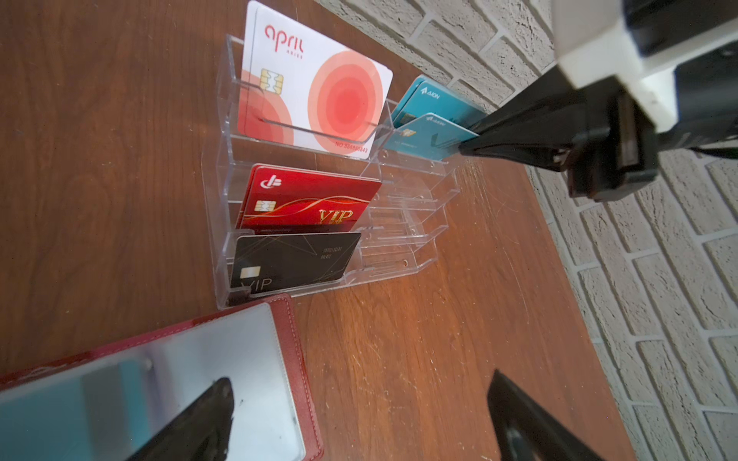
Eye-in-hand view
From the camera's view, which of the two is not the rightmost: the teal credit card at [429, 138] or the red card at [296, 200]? the red card
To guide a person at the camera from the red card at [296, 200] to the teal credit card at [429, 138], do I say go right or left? right
